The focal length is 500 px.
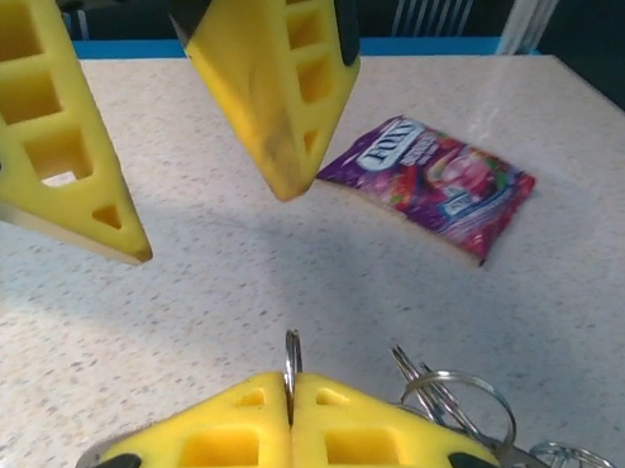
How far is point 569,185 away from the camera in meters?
0.511

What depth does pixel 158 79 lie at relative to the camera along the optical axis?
1.786ft

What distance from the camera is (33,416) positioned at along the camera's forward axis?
10.81 inches

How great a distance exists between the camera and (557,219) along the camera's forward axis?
0.468 m

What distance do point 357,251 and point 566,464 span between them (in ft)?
0.640

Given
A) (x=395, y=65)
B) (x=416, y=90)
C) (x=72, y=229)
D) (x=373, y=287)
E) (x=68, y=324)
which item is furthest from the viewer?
(x=395, y=65)

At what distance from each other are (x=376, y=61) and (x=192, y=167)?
0.326m

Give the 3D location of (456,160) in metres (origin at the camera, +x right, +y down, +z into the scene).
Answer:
(0.130, -0.068, 0.455)

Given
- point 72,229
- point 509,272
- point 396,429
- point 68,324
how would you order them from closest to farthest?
1. point 396,429
2. point 72,229
3. point 68,324
4. point 509,272

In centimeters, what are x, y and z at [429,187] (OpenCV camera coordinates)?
(10.0, -4.0, 42.9)

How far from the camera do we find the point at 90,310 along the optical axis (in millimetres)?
328

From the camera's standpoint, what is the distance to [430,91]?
2.008 ft

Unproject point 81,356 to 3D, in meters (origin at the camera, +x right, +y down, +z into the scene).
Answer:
(-0.145, 0.077, 0.305)

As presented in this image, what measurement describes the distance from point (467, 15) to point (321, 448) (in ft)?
2.641

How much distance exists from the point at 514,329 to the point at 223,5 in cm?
32.5

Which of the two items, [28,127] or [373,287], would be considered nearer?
[28,127]

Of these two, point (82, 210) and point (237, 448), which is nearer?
point (237, 448)

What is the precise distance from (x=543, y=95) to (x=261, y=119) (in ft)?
2.038

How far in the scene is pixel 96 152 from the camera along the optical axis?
0.094m

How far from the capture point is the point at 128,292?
1.123 ft

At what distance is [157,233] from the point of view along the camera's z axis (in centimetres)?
38.5

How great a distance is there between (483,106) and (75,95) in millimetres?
583
